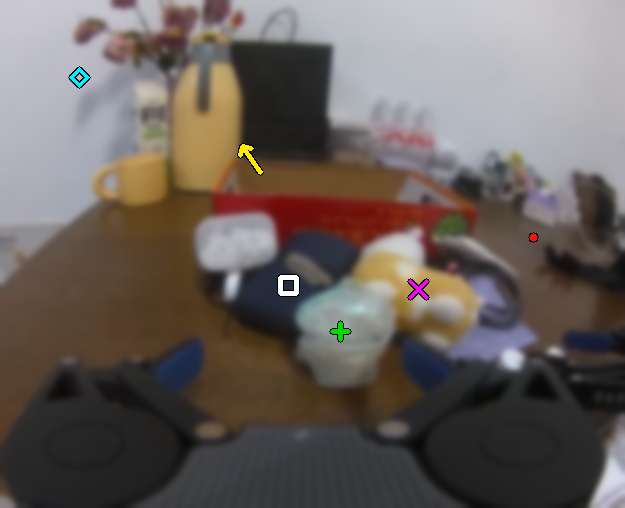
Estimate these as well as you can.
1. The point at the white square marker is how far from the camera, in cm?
Approx. 24.3 centimetres.
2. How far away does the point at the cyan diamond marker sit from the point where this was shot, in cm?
Approx. 58.4 centimetres.
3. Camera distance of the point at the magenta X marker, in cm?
Approx. 20.8 centimetres.
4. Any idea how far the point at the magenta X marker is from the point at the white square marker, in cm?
Approx. 9.9 centimetres.
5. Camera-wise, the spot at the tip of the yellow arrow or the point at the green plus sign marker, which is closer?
The point at the green plus sign marker.
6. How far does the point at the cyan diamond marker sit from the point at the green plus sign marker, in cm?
Approx. 95.7 centimetres.
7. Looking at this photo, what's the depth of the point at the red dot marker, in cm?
Approx. 52.7 centimetres.
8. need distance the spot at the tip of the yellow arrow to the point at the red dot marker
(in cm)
Approx. 66.3 centimetres.
